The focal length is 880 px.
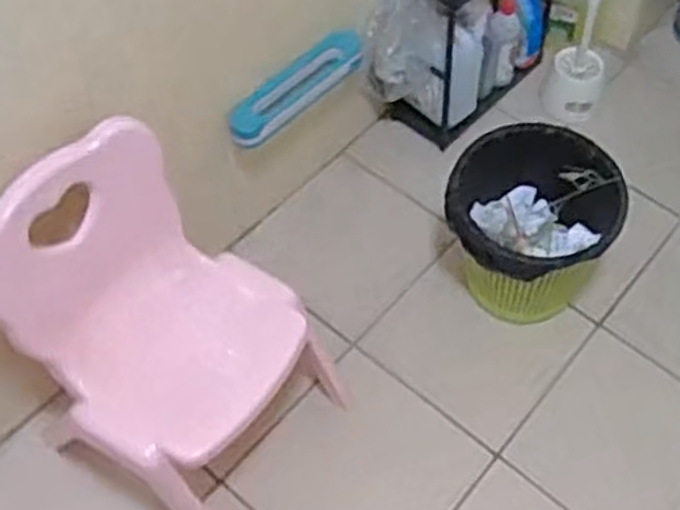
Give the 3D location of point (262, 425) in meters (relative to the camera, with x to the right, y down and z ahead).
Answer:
(-0.118, 0.266, 1.424)

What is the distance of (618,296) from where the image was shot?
154.7cm

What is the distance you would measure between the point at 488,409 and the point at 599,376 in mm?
210

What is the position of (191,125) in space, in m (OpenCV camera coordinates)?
(-0.227, -0.201, 1.380)

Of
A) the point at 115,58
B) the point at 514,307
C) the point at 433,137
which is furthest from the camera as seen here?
the point at 433,137

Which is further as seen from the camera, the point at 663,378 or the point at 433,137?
the point at 433,137

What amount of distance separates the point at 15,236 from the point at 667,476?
41.30 inches

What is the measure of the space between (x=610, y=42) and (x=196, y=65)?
0.89 m

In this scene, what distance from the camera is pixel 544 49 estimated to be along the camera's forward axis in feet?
5.99

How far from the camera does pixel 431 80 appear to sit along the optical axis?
1.62 meters

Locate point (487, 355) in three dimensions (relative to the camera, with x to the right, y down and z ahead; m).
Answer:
(0.254, 0.172, 1.508)

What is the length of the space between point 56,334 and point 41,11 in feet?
1.32

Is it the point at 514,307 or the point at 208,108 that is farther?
the point at 514,307

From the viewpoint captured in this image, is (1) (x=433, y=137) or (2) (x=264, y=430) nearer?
(2) (x=264, y=430)

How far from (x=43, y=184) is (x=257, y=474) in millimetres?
552

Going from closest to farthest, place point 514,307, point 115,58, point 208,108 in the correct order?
point 115,58 → point 208,108 → point 514,307

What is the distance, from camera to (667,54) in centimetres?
174.6

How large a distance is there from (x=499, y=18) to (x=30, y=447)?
1.12m

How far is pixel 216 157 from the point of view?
1.46m

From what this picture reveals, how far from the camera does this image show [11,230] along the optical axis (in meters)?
1.09

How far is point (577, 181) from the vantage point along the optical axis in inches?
55.26

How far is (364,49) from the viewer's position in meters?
1.56

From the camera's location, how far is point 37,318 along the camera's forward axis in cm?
114.6
